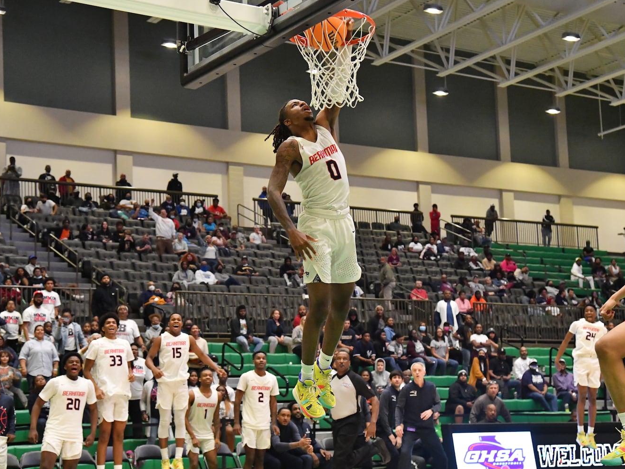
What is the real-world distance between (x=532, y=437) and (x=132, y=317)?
8808 millimetres

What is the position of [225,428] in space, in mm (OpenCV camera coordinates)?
(-1325, 2967, 13229)

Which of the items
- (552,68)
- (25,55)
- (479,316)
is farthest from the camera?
(552,68)

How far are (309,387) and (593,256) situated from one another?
26331mm

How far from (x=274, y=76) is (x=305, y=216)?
78.9 feet

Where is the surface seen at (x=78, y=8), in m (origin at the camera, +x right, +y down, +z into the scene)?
(-7.11, -6.87, 26.29)

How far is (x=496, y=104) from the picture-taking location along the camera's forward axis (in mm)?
33464

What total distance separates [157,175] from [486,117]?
44.0 ft

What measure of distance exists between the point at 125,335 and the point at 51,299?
6.74 ft

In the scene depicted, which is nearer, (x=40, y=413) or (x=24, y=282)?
(x=40, y=413)

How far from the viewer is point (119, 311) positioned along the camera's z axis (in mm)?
13754

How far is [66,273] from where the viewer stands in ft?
61.5

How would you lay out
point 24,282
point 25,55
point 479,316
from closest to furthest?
point 24,282 → point 479,316 → point 25,55

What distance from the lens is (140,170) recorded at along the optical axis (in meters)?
26.8

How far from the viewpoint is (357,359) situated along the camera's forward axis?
15995mm

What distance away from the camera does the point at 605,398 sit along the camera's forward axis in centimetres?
1782

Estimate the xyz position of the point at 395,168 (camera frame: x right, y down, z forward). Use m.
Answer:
(2.98, -2.35, 31.00)

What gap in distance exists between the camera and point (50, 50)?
83.9 ft

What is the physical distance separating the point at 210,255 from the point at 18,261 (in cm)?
465

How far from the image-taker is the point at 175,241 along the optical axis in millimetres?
21051

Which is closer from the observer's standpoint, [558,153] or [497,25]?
[497,25]

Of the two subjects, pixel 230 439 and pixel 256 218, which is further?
pixel 256 218

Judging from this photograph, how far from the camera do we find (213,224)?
78.6 feet
